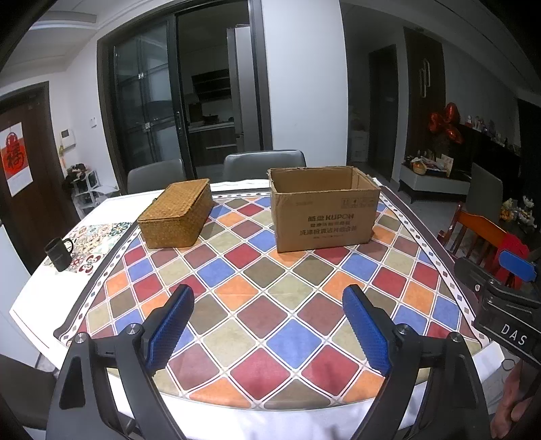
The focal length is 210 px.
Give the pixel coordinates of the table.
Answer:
[237, 416]

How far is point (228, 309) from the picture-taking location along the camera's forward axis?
35.5 centimetres

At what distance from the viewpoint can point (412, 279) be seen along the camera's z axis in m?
0.360

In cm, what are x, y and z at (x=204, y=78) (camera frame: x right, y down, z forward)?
(-108.8, -259.3, 275.1)

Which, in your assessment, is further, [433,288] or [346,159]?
[346,159]

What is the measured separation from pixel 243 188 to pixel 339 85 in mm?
1152

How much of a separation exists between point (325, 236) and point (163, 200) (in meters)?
0.463

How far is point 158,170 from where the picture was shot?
958 mm

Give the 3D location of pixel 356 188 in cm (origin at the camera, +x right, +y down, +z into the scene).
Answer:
(23.3, -11.0, 50.7)

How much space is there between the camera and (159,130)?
1515 millimetres

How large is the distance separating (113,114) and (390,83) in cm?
346.8

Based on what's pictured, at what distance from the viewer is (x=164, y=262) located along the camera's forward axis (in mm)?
470

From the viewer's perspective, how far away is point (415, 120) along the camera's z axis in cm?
181.2

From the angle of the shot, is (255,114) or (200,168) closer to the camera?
(255,114)

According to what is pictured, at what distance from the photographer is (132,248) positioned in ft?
1.710

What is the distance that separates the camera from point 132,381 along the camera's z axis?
4.3 cm

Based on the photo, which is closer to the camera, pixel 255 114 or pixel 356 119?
pixel 255 114

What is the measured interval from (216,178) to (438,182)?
3028 mm
